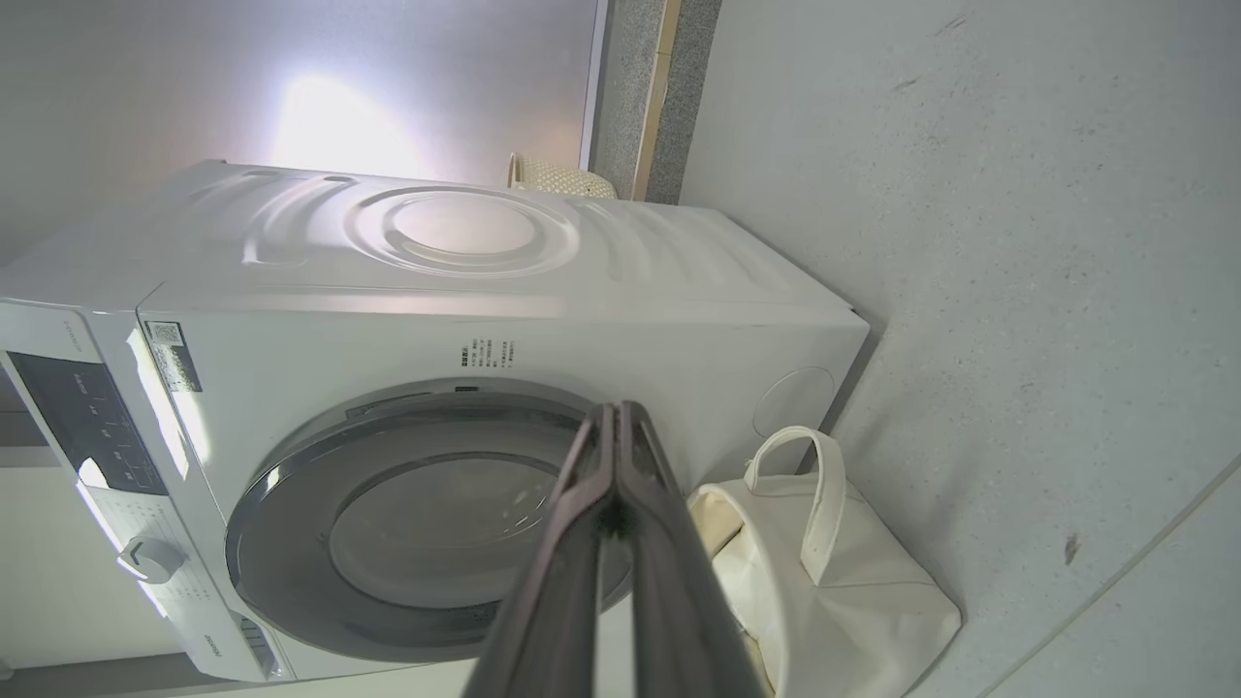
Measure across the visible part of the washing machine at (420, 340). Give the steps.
Physical size ≈ 72.2 cm
Edges: (115, 546), (626, 201)
Apparent size = √((626 - 115)² + (546 - 201)²) = 617 px
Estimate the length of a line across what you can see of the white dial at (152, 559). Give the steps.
Physical size ≈ 5.3 cm
Edges: (129, 542), (173, 575)
Apparent size = √((173 - 129)² + (575 - 542)²) = 55 px
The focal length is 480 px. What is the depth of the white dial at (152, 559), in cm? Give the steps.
Depth = focal length × physical size / apparent size = 480 × 5.3 / 55 = 46.3 cm
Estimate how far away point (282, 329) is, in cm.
34.9
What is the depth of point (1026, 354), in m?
0.40
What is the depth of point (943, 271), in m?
0.47
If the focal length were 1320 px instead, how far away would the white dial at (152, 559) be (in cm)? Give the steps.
Depth = focal length × physical size / apparent size = 1320 × 5.3 / 55 = 127.2 cm
